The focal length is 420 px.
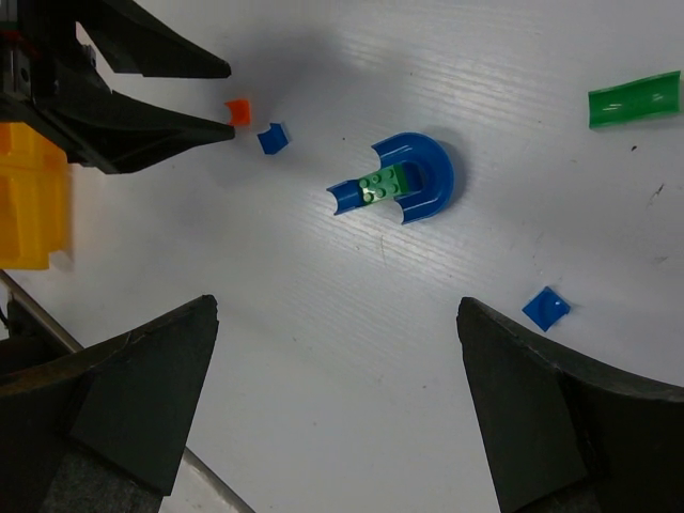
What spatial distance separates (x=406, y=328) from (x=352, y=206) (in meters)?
0.087

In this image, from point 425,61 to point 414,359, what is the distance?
17.6cm

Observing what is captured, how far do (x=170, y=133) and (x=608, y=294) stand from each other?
258 millimetres

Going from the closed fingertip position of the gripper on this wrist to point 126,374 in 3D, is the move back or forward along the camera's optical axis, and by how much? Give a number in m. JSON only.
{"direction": "back", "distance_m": 0.058}

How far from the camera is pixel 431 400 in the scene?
26.3cm

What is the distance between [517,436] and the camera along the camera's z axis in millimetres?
95

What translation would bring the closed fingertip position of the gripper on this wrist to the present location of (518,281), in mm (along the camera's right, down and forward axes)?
(94, -4, 72)

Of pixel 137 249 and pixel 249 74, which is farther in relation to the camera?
pixel 137 249

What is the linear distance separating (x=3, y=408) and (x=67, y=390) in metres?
0.013

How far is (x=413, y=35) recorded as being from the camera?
0.229 meters

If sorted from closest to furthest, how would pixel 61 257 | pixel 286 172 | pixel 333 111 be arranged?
1. pixel 333 111
2. pixel 286 172
3. pixel 61 257

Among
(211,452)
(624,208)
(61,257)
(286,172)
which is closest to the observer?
(624,208)

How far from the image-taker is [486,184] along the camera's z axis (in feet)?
0.726

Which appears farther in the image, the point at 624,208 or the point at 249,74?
the point at 249,74

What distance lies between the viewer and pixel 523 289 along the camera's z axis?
0.221m

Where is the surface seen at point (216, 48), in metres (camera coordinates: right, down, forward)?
(-0.100, -0.153, 0.311)

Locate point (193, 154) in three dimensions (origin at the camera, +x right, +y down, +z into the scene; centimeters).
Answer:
(-12.9, -8.2, 34.5)

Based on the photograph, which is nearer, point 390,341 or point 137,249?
point 390,341

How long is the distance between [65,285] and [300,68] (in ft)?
1.465

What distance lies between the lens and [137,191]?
400 millimetres

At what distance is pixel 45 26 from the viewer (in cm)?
19.9

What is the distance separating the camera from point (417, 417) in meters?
0.271

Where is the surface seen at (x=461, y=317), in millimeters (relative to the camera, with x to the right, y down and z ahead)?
(39, 22, 146)

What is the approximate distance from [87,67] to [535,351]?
275 millimetres

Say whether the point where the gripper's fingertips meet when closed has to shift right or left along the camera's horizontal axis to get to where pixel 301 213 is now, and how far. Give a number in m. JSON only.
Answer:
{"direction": "left", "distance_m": 0.029}

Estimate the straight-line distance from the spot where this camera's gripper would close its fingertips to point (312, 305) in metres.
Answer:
0.158

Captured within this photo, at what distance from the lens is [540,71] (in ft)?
0.650
